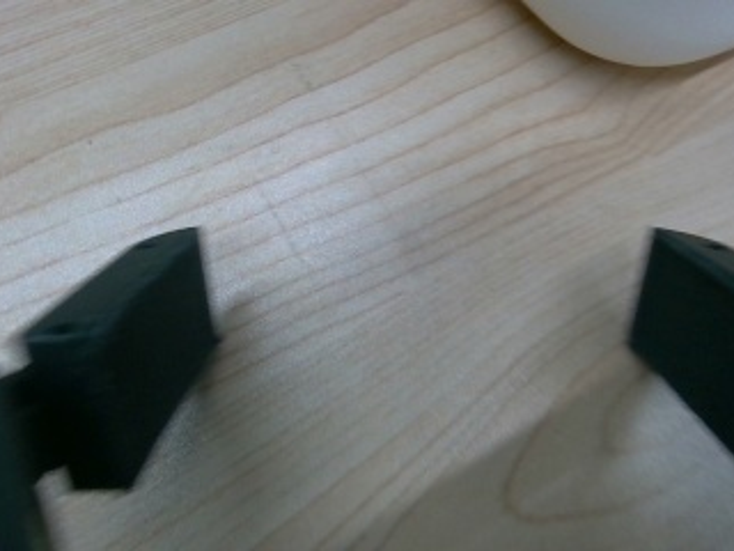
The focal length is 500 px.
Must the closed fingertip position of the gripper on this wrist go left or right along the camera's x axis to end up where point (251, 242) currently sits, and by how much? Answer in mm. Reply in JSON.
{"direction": "left", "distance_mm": 41}

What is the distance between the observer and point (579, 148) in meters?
0.118

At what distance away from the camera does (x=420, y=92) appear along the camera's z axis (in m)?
0.125

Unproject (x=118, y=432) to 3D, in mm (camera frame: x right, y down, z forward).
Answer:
(-31, 20, 64)

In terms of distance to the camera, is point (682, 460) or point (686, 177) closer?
point (682, 460)

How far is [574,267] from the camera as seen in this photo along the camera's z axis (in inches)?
4.19

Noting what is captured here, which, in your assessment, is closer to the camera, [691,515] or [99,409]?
[99,409]

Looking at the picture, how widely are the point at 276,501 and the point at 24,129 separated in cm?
10.5

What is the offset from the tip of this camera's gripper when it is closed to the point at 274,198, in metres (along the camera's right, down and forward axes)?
(-0.037, -0.019, 0.004)

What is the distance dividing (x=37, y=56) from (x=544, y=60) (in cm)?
13.1

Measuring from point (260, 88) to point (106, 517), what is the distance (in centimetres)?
9.9

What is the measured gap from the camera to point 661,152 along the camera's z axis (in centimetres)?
11.7

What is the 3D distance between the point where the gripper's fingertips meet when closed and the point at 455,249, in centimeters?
0.9

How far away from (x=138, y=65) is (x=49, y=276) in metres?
0.058

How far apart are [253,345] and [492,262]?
5.3cm

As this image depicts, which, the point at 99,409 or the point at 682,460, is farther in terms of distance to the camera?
the point at 682,460

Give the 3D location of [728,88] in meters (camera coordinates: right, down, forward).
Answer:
(0.094, -0.049, 0.124)

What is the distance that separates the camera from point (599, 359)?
0.325ft

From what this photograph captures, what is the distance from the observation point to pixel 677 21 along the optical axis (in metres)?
0.111

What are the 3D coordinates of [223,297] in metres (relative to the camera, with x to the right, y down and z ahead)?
(-0.030, 0.005, 0.106)

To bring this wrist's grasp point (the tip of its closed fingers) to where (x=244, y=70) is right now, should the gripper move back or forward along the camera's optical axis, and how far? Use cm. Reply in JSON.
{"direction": "forward", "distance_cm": 1.8}

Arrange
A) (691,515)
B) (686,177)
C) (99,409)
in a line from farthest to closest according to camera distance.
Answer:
(686,177) > (691,515) > (99,409)

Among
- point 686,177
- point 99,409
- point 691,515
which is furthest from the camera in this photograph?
point 686,177

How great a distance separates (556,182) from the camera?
0.114m

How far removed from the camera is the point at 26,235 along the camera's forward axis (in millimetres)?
113

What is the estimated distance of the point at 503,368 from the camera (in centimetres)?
9.9

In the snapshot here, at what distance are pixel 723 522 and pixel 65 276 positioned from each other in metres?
0.139
